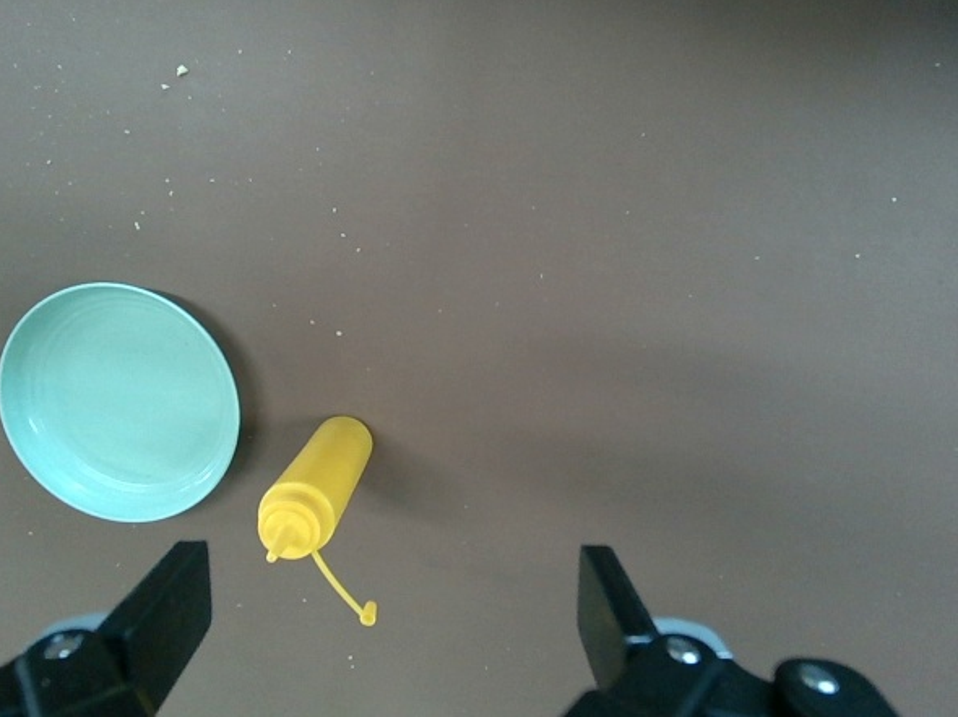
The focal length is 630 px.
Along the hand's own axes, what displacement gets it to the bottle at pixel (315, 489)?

6.5 cm to the left, then 6.4 cm down, then 21.8 cm forward.

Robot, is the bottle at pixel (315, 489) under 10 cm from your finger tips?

No.

